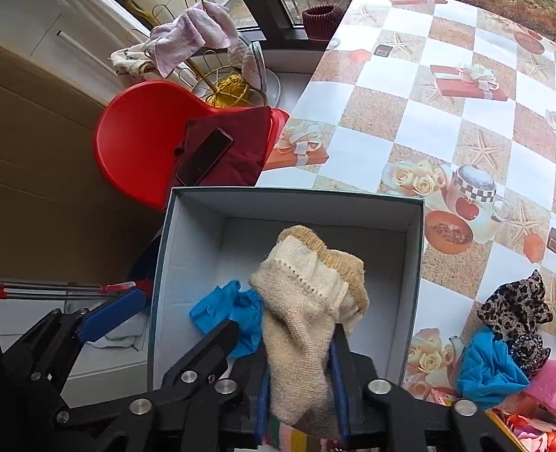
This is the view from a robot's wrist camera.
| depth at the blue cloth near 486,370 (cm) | 15.7 |
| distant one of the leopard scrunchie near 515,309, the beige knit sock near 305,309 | leopard scrunchie |
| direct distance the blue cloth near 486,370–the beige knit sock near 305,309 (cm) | 18.9 |
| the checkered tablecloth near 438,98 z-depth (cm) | 26.7 |
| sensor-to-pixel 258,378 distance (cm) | 7.8 |
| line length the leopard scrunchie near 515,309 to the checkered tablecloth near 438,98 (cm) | 24.3 |
